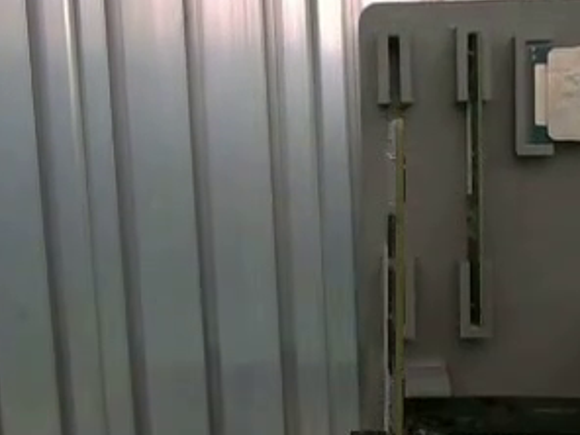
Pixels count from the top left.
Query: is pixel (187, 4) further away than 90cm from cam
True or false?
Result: False.
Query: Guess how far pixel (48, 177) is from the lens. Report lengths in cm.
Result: Roughly 40.9cm.
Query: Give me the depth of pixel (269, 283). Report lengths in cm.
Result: Roughly 39.8cm.
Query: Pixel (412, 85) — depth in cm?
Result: Roughly 36.9cm.
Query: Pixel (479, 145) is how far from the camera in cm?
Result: Roughly 35.5cm.
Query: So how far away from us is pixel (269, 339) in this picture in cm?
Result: Roughly 40.1cm.
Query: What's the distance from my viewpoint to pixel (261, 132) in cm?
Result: Roughly 39.2cm.
